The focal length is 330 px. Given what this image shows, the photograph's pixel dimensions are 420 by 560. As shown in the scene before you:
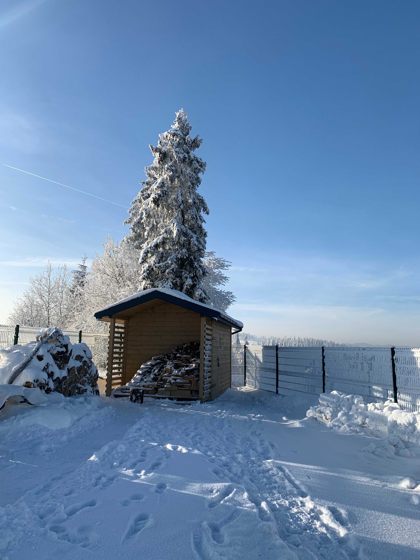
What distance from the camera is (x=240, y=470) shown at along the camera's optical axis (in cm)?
431

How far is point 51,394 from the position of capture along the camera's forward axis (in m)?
7.26

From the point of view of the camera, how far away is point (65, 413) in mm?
6340

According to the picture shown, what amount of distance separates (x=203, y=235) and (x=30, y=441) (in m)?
14.3

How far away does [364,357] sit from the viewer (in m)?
7.90

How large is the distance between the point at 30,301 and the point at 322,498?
31.6 meters

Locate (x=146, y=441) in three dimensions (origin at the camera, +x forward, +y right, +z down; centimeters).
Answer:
(543, -103, 264)

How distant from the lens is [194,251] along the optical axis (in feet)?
58.1

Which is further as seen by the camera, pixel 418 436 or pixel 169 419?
pixel 169 419

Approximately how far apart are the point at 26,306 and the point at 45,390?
87.3 feet

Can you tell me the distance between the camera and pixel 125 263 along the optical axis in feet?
72.1

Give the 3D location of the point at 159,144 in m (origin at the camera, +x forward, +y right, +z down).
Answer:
(18.52, -2.80, -7.52)

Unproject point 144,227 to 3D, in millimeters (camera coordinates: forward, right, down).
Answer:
(19109, -3756, -2990)

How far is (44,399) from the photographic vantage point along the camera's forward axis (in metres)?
6.82

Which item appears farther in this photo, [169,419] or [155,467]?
[169,419]

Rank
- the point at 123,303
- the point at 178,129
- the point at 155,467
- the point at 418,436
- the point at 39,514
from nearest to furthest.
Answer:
the point at 39,514 < the point at 155,467 < the point at 418,436 < the point at 123,303 < the point at 178,129

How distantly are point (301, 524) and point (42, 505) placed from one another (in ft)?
8.04

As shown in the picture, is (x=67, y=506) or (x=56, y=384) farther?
(x=56, y=384)

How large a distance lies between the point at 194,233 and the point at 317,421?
41.6 ft

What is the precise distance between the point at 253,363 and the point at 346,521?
13085mm

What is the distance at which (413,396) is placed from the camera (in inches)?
253

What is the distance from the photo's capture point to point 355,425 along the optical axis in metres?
6.36

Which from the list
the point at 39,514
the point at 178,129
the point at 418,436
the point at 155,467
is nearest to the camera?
the point at 39,514
